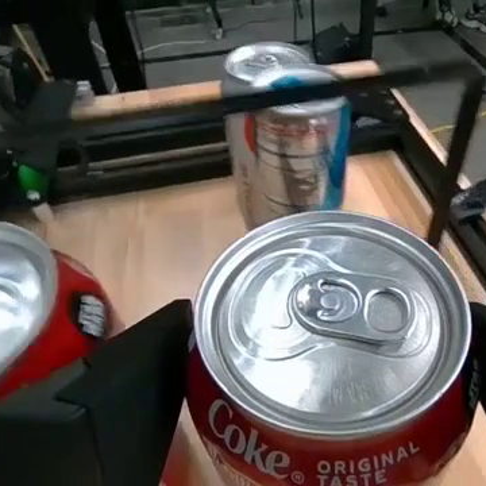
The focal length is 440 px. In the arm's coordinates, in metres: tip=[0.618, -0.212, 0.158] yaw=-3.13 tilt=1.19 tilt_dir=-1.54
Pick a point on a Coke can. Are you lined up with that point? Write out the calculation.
Coke can: at (328, 317)
Where the gripper would land, going straight down: (339, 317)
Offset right in the picture ≈ -0.003 m
Offset up in the picture ≈ -0.014 m
Picture right, in the arm's axes = (cos(yaw), sin(yaw)) = (cos(-3.13), sin(-3.13)) = (-1.000, -0.012)
Picture up, in the arm's axes = (-sin(yaw), cos(yaw)) = (0.012, -1.000)
Move = offset right × picture right + offset up × picture up = -0.003 × (-1.000, -0.012) + (-0.014) × (0.012, -1.000) = (0.003, 0.014) m
Target = tip + move = (0.618, -0.212) + (0.003, 0.014) = (0.621, -0.198) m
Distance to move = √(0.003² + 0.014²) = 0.014 m
Lined up (within 0.02 m)? 0.014 < 0.02, so yes
